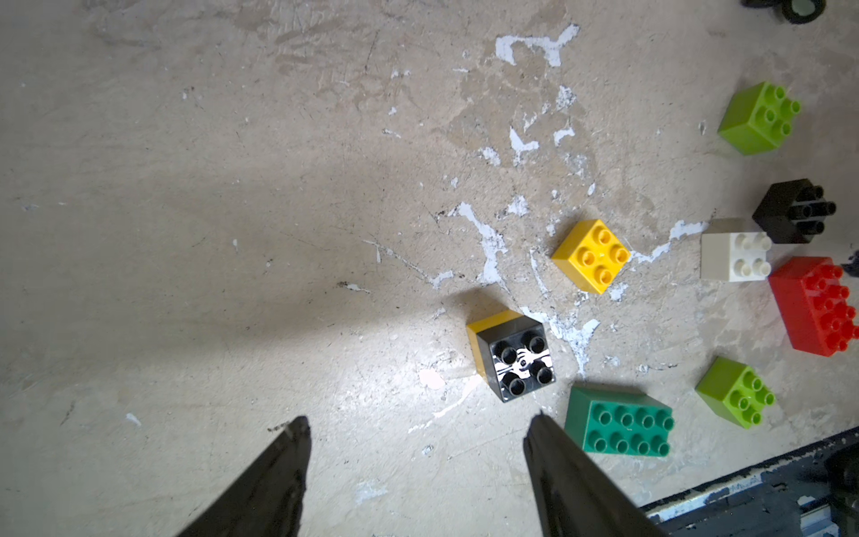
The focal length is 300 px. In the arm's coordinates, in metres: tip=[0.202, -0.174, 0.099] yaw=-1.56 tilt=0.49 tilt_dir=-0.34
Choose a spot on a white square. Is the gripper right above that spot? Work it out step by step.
White square: pixel (732, 252)
Spot straight below the gripper: (400, 349)
Offset right in the image: about 0.230 m
Offset up in the image: about 0.055 m
Image right, in the arm's axes = (cos(yaw), sin(yaw)) = (cos(-1.56), sin(-1.56)) = (0.011, -1.000)
Image up, in the arm's axes = (-sin(yaw), cos(yaw)) = (1.000, 0.011)
Move = offset right * image right + offset up * image up = 0.230 * (0.011, -1.000) + 0.055 * (1.000, 0.011) = (0.058, -0.229) m
New position = tip + move = (0.202, -0.174) + (0.058, -0.229) = (0.260, -0.403) m
Distance to move = sqrt(0.058^2 + (-0.229)^2) = 0.236 m
Lined up (within 0.02 m)? 0.236 >= 0.02, so no
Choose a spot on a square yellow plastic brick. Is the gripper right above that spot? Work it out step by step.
Square yellow plastic brick: pixel (592, 256)
Spot straight below the gripper: (400, 349)
Offset right in the image: about 0.116 m
Offset up in the image: about 0.053 m
Image right, in the arm's axes = (cos(yaw), sin(yaw)) = (cos(-1.56), sin(-1.56)) = (0.011, -1.000)
Image up, in the arm's axes = (-sin(yaw), cos(yaw)) = (1.000, 0.011)
Move = offset right * image right + offset up * image up = 0.116 * (0.011, -1.000) + 0.053 * (1.000, 0.011) = (0.054, -0.115) m
New position = tip + move = (0.202, -0.174) + (0.054, -0.115) = (0.256, -0.289) m
Distance to move = sqrt(0.054^2 + (-0.115)^2) = 0.127 m
Lined up (within 0.02 m)? 0.127 >= 0.02, so no
